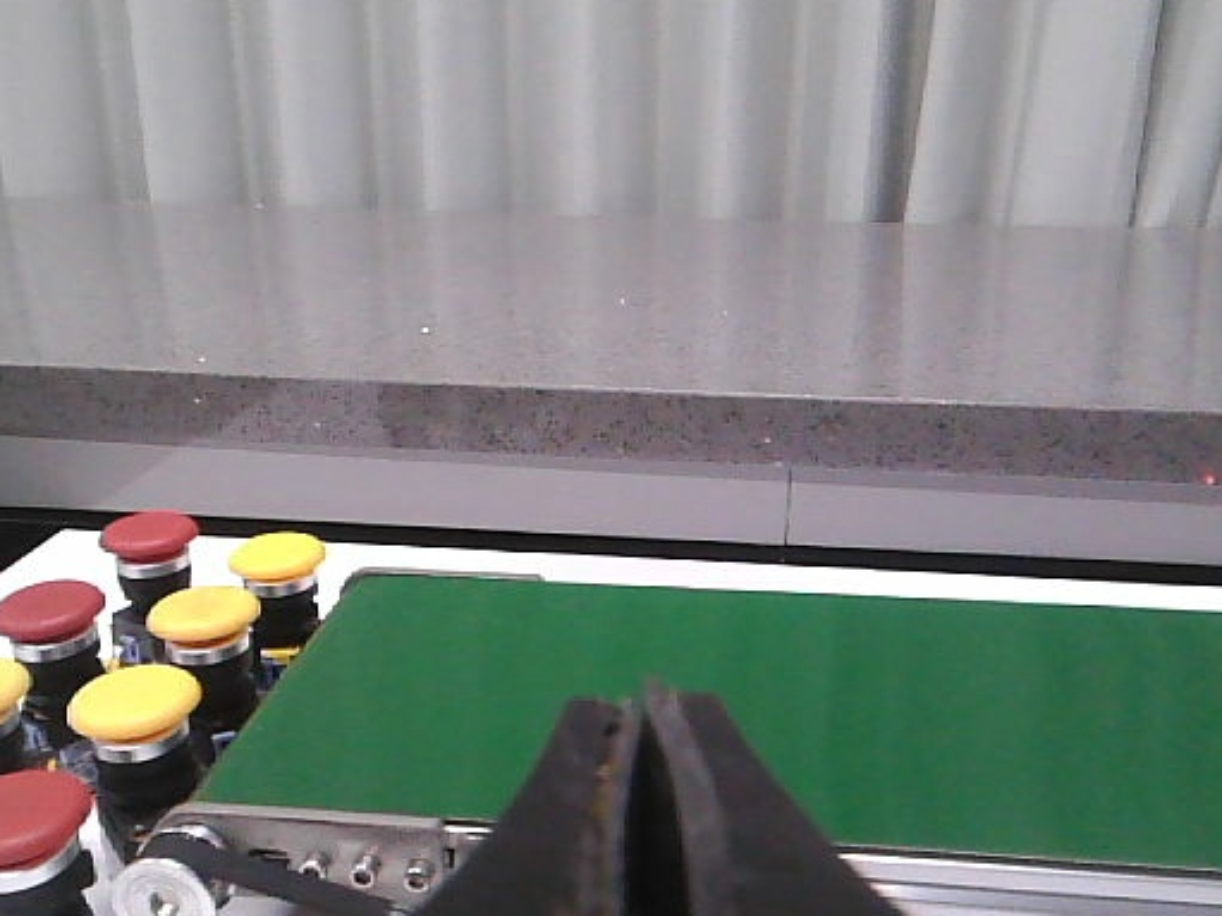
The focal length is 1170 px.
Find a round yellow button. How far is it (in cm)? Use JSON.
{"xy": [273, 558], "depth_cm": 47.7}
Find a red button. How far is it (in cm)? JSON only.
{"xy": [17, 819], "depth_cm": 31.2}
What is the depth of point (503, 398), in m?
0.618
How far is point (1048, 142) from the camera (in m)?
1.156
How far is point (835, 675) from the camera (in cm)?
39.0
